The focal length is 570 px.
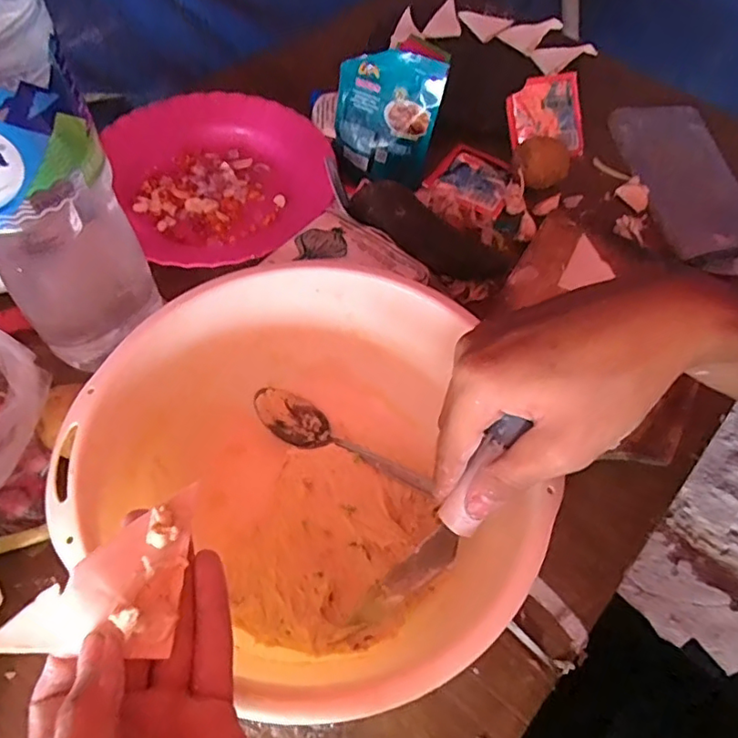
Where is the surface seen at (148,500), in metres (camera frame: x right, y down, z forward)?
(-0.131, 0.078, 0.339)

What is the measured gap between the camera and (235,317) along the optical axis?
0.36m

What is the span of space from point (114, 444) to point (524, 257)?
1.166 feet

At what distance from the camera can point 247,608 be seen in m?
0.33

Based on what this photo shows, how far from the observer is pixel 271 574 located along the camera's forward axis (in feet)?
1.10

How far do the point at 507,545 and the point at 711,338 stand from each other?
0.13 metres

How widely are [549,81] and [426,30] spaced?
21.3 cm

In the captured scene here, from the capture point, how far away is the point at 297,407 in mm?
412

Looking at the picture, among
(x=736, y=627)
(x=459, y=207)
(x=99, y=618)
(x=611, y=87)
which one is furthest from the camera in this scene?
(x=736, y=627)

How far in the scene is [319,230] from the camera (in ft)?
1.50

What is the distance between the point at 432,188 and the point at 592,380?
1.198 feet

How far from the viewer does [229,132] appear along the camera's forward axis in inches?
21.76

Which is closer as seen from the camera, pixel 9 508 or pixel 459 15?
pixel 9 508

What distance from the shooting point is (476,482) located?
270 mm

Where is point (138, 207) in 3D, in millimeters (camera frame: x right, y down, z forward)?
(-206, -145, 510)

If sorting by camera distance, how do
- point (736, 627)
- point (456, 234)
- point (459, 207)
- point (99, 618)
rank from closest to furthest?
point (99, 618) < point (456, 234) < point (459, 207) < point (736, 627)

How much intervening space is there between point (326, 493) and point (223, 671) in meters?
0.14

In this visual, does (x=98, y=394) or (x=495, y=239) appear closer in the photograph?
(x=98, y=394)

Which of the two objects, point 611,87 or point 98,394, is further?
point 611,87

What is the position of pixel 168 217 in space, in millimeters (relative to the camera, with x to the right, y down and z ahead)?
(-178, -134, 506)

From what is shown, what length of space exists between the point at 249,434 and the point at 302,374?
0.185 ft

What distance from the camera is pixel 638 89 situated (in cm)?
64.3

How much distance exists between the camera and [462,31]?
0.69 m
